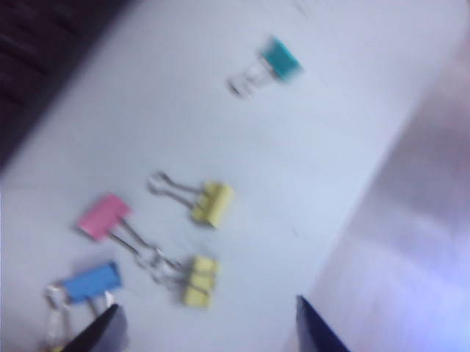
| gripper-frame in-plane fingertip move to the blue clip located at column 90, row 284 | left by 7.2 cm / down by 5.9 cm |
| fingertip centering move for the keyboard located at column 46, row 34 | left by 11.4 cm / up by 5.6 cm |
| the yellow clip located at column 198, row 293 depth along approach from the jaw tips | 6.6 cm |
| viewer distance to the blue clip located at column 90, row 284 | 18.0 cm |
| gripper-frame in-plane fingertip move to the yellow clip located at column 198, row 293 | left by 1.5 cm / down by 6.7 cm |
